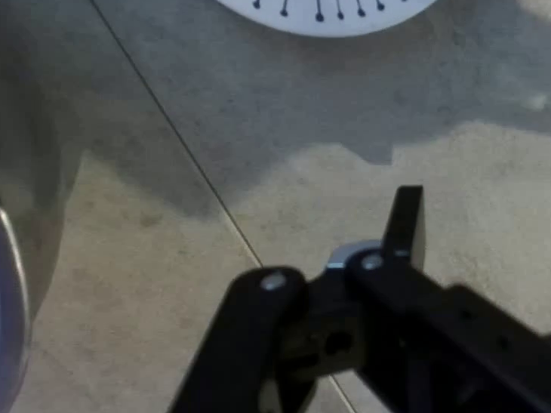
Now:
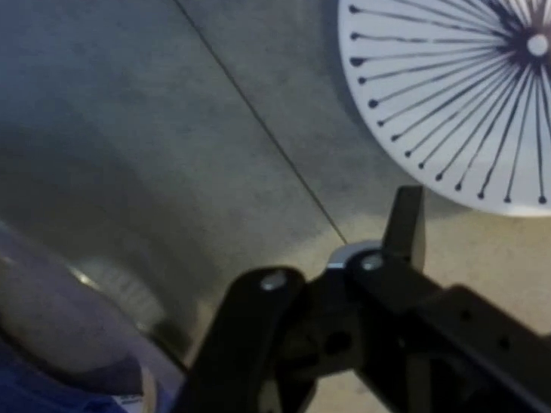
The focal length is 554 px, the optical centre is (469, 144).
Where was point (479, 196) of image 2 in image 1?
[255, 5]
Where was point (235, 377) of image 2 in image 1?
on the gripper
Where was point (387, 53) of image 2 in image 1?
out of view
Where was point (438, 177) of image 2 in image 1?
out of view
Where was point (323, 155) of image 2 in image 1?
out of view
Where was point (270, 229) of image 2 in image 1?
[43, 27]
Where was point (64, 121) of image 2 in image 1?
out of view
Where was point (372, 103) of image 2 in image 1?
out of view
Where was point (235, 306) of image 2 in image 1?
on the gripper
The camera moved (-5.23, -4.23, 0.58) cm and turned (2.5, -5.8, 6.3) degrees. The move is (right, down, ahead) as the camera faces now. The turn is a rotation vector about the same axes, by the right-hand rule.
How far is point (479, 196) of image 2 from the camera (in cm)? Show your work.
Match in image 1: (255, 5)
Lens distortion: small
With the camera's turn undone = (255, 5) rotated by (-2.5, 5.8, -6.3) degrees = (307, 55)
Parallax in x = 307 - 479 = -172 px
Pixels from centre = 307 - 469 = -162 px
Depth = (focal length · move right - pixels from centre · move ahead) / parallax = (554 · (-5.23) - (-162) · 0.58) / (-172) = (-2897.42 - (-93.96)) / (-172) = -2803.46 / (-172) = 16.3 cm
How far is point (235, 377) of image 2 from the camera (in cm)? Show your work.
Match in image 1: it moves with the camera, so can't triangulate
Depth ≈ 8.4 cm
